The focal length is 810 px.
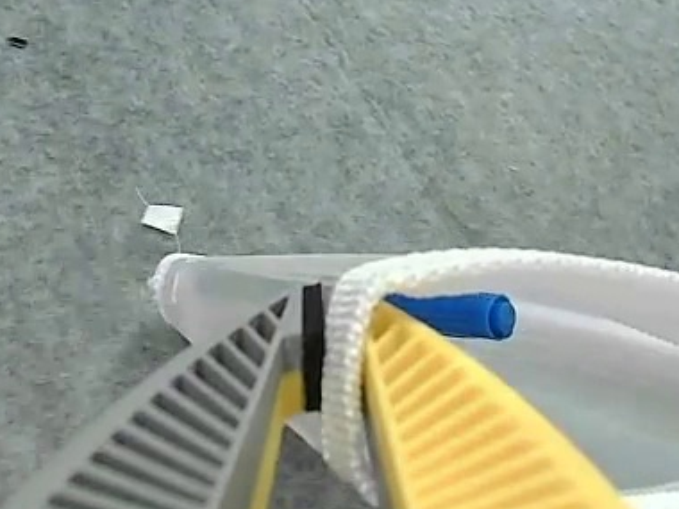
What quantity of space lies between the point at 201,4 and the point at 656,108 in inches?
10.40

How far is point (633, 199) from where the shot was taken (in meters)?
0.426

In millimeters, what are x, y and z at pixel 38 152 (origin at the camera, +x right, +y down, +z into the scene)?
(-123, -42, 333)

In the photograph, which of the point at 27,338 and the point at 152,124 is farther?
the point at 152,124

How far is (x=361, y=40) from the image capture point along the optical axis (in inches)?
16.24

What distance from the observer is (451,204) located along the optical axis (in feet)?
1.271

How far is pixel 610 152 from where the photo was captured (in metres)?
0.434

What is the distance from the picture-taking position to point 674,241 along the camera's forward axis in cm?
42.1

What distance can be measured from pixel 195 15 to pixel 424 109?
12.2 centimetres

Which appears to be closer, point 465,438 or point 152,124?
point 465,438

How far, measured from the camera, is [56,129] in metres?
0.340

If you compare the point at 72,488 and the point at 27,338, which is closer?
the point at 72,488

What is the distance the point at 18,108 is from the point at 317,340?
257 millimetres

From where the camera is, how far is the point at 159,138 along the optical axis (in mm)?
353

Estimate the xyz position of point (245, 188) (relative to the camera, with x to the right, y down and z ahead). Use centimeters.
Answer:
(-4.1, -2.9, 35.7)

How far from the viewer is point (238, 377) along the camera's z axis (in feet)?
0.383

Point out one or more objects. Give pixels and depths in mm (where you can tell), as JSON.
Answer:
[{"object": "blue marker", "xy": [449, 313], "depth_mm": 144}, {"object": "pouch", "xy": [645, 277]}]

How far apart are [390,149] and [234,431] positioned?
0.979ft
